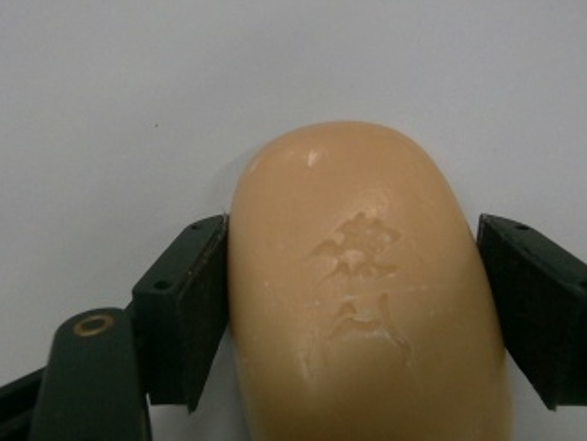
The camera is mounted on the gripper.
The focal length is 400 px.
how far away is the spot at x=443, y=392 from the camera in this shot 68 mm
Let me know the depth of the spot at x=395, y=375. 67 mm
Which is nearer to us in this shot, the spot at x=228, y=340 or the spot at x=279, y=41? the spot at x=228, y=340
Quick one: the spot at x=112, y=294 nearer the lens than the spot at x=224, y=33? (Y/N) Y
Depth to the spot at x=48, y=81, please. 133 mm
Now find how far the spot at x=395, y=375 is from the spot at x=228, y=340. 38 mm
